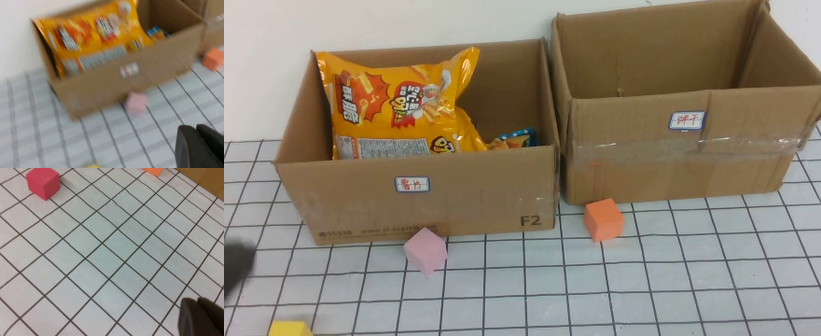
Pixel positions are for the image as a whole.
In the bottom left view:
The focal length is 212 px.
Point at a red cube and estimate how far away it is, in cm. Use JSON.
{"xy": [43, 182], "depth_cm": 32.9}
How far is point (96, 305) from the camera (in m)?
0.298
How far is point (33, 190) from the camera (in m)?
0.351
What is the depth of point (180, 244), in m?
0.371
